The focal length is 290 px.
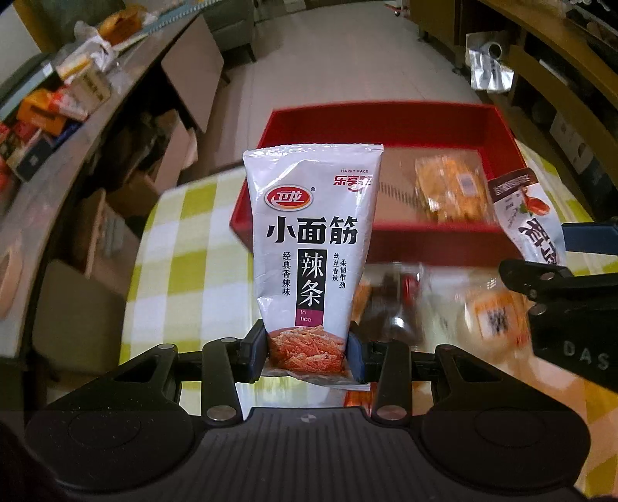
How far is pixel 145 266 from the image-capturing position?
0.347 m

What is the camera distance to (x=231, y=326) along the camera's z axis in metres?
0.279

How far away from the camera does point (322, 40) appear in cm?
115.0

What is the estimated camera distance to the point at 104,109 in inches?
15.09

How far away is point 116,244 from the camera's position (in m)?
0.390

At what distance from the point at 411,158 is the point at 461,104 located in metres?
0.095

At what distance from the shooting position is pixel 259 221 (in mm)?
135

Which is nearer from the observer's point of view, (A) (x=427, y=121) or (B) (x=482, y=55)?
(A) (x=427, y=121)

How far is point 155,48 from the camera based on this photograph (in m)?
0.547

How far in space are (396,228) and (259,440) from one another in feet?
0.623

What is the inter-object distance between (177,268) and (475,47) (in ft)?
3.088

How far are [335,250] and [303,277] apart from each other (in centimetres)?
1.9

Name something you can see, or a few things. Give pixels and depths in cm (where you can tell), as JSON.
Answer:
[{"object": "tall white spicy-strip snack packet", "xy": [311, 247], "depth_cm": 13.1}, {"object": "yellow-checked tablecloth", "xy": [181, 239], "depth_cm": 35.0}, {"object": "red box", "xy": [378, 119], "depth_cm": 31.5}, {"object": "clear orange cracker pack", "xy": [450, 189]}]

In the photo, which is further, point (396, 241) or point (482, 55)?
point (482, 55)

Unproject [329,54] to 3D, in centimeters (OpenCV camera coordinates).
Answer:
(9.3, -92.0, 104.7)

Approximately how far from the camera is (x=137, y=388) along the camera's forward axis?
0.062m

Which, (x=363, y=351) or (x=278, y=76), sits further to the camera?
(x=278, y=76)

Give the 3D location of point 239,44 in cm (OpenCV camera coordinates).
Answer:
(-31.9, -100.2, 104.0)
